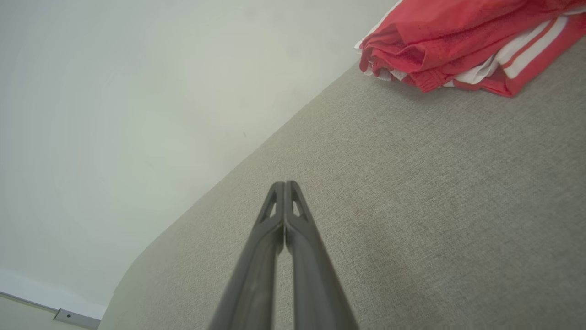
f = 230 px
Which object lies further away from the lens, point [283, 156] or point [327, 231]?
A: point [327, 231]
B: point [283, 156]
B
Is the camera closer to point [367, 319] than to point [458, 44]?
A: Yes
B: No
A
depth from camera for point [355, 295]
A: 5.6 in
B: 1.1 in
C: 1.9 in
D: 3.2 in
A
